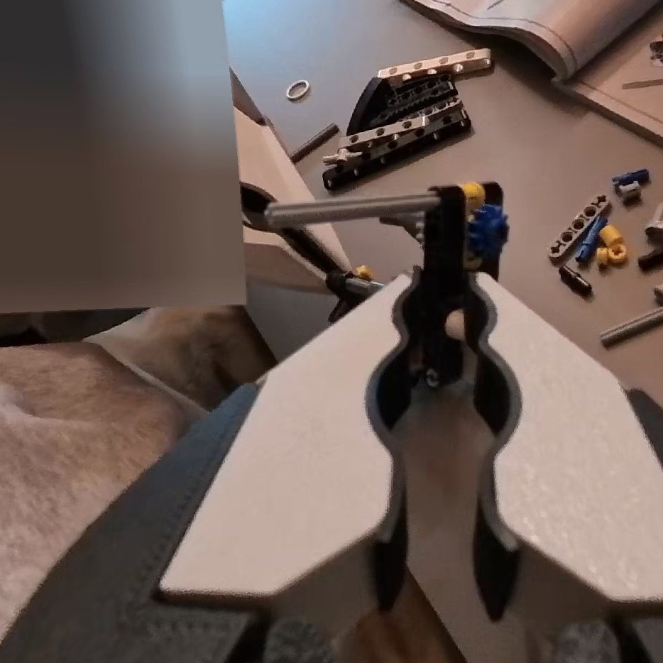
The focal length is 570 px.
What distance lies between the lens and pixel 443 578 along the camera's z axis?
0.654ft

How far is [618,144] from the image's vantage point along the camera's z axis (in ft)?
0.81

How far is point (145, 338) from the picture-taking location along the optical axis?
32.9cm

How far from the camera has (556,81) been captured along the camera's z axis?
10.90 inches

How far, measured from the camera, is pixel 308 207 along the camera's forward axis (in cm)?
15.7

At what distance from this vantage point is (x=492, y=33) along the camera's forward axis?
1.001 feet
